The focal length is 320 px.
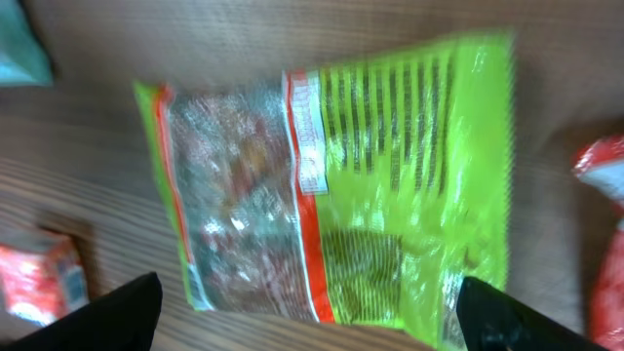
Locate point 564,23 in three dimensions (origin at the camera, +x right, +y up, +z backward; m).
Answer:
(0.090, 0.053, -0.110)

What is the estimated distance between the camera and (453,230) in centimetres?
13.3

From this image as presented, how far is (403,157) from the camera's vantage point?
130mm

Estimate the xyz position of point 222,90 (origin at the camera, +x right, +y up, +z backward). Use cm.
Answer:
(-4.4, 4.3, -16.0)

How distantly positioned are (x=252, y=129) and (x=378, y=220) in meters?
0.07

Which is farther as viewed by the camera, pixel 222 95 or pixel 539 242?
pixel 222 95

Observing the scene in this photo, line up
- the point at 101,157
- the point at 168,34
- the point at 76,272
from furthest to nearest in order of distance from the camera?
the point at 76,272
the point at 101,157
the point at 168,34

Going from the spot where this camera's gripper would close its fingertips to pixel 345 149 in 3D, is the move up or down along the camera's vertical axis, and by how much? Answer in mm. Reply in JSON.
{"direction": "up", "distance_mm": 46}

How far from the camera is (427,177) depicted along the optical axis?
0.13m

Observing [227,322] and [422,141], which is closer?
[422,141]

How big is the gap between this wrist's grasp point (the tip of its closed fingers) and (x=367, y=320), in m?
0.08

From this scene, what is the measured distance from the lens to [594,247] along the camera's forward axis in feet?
0.42

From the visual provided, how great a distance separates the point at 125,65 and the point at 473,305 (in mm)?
197

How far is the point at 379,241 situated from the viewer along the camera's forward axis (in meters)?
0.14

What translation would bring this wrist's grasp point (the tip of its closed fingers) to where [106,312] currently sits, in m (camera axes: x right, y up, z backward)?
(-0.045, 0.004, 0.024)

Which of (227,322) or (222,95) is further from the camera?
(227,322)

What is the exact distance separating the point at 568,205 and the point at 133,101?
220mm

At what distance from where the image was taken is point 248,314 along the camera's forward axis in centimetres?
20.6

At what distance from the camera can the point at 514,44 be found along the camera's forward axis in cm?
11.7

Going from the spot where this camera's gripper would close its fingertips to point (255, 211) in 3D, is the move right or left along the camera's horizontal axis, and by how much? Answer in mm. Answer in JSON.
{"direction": "left", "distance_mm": 27}

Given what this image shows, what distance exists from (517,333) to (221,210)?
140 millimetres

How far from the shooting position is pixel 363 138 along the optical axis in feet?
0.44

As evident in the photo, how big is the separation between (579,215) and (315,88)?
0.12 m

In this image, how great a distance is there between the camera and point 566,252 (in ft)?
0.44

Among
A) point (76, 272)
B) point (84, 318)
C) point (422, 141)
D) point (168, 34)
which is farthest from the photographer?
point (76, 272)

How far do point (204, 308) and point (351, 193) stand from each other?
144mm

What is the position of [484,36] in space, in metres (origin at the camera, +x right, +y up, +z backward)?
(0.066, 0.052, -0.119)
